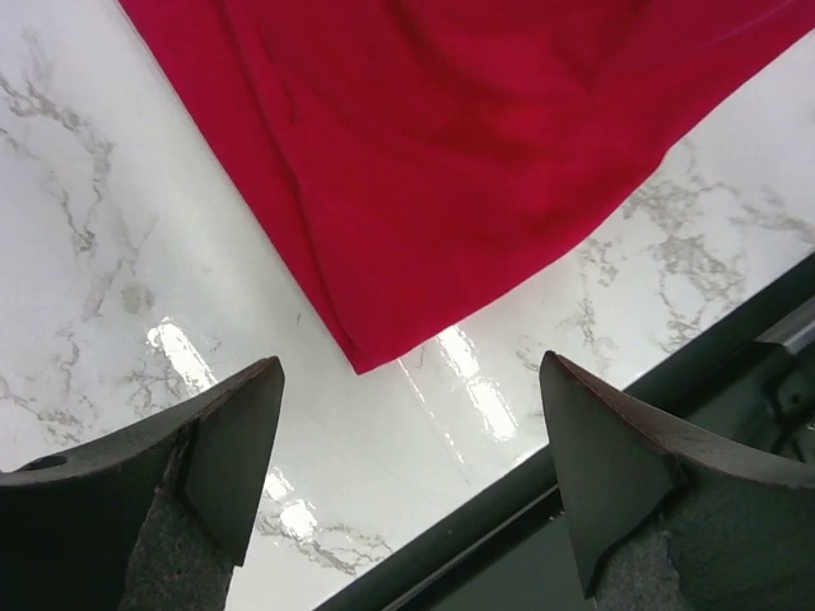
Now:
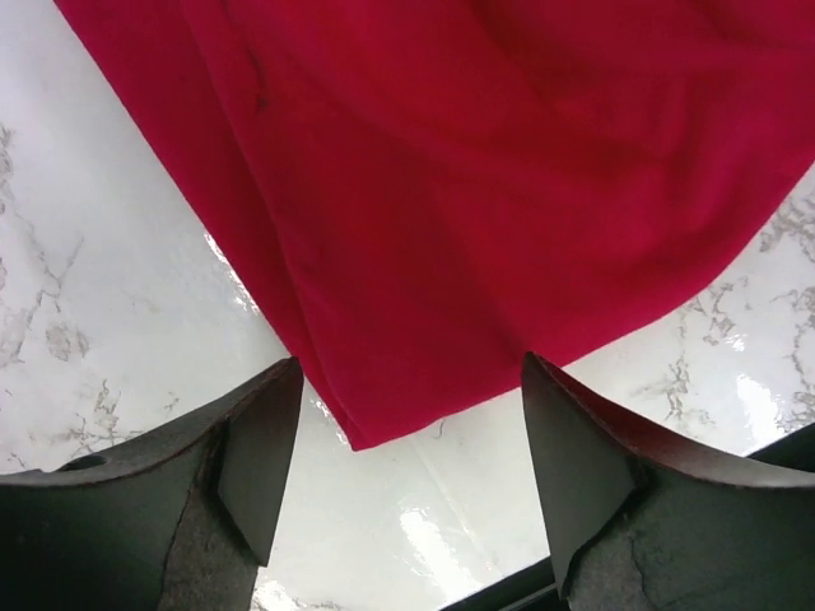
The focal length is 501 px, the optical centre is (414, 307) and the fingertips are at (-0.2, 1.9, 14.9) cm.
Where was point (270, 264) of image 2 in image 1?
[294, 230]
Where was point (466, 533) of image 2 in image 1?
[446, 451]
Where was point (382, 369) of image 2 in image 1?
[379, 300]
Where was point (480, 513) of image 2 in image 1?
[457, 432]
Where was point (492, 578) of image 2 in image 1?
[470, 492]
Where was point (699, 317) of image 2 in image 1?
[593, 266]
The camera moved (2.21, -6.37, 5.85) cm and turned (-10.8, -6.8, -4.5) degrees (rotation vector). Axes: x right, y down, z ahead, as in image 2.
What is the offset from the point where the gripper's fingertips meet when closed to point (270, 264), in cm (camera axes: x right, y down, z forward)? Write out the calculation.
In image 1: (294, 230)
Lens distortion: small
Without the rotation = (294, 230) rotated by (10.8, 6.8, 4.5) degrees = (361, 125)
Shift in y = 125 − 264 = -139 px
Pixels from centre = 125 − 307 = -182 px
Depth = (focal length × move down − pixels from centre × move ahead) / shift = (501 × (-6.37) − (-182) × 5.85) / (-139) = (-3191.37 − (-1064.7)) / (-139) = -2126.67 / (-139) = 15.3 cm
Right of the camera = (x − centre x) × depth / focal length = (270 − 414) × 15.3 / 501 = -4.4 cm
Down from the camera = (y − centre y) × depth / focal length = (264 − 307) × 15.3 / 501 = -1.3 cm
Offset = (right, down, depth) − fingertips = (-4.4, -1.3, 15.3) − (-0.2, 1.9, 14.9) = (-4.2, -3.2, 0.4) cm
Would the fingertips close on that exact spot? no
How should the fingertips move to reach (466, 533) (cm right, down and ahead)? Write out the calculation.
In image 1: (446, 451)
Lens distortion: small
Without the rotation = (446, 451) rotated by (10.8, 6.8, 4.5) degrees = (497, 358)
Shift in y = 358 − 533 = -175 px
Pixels from centre = 358 − 307 = 51 px
Depth = (focal length × move down − pixels from centre × move ahead) / shift = (501 × (-6.37) − 51 × 5.85) / (-175) = (-3191.37 − 298.35) / (-175) = -3489.72 / (-175) = 19.9 cm
Right of the camera = (x − centre x) × depth / focal length = (466 − 414) × 19.9 / 501 = 2.1 cm
Down from the camera = (y − centre y) × depth / focal length = (533 − 307) × 19.9 / 501 = 9.0 cm
Offset = (right, down, depth) − fingertips = (2.1, 9.0, 19.9) − (-0.2, 1.9, 14.9) = (2.3, 7.1, 5.0) cm
Would the fingertips close on that exact spot? no
